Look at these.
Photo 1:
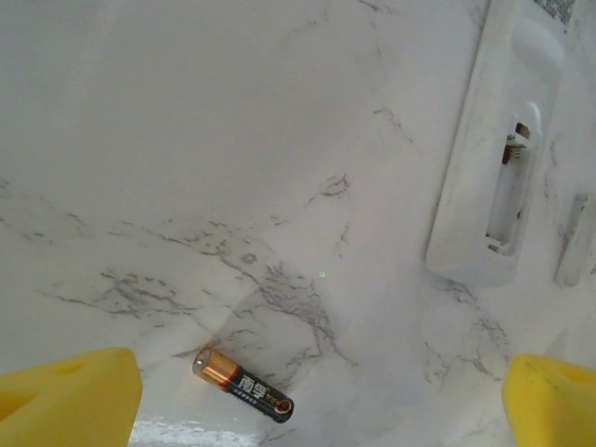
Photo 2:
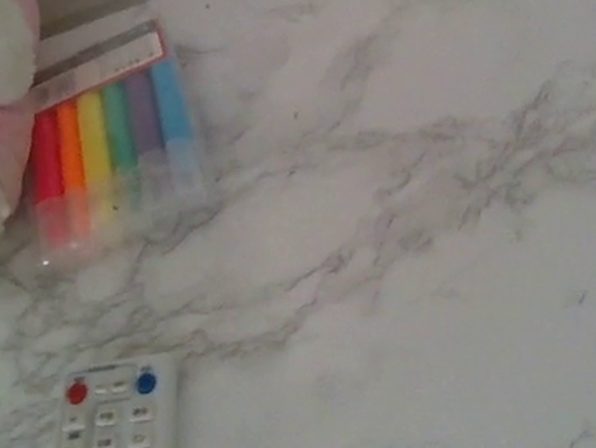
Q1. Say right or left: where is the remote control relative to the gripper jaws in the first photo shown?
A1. Right.

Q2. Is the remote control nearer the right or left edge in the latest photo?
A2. Left.

